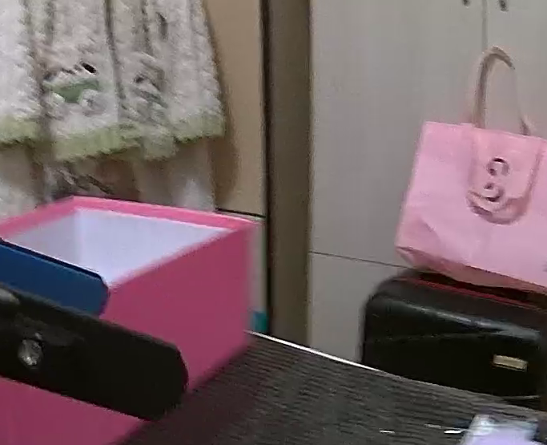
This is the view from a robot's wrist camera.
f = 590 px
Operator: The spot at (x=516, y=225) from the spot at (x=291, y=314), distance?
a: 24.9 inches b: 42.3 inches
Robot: a
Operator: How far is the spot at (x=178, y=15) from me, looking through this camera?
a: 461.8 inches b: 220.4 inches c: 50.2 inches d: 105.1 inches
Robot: c
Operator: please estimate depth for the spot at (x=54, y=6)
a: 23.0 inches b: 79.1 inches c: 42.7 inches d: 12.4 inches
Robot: c
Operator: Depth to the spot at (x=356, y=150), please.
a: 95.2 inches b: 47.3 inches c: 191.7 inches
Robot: b
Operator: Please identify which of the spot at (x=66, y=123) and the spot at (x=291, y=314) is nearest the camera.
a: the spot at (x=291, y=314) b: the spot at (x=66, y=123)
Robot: b
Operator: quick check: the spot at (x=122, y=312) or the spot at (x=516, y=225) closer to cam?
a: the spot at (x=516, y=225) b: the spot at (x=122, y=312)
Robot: b
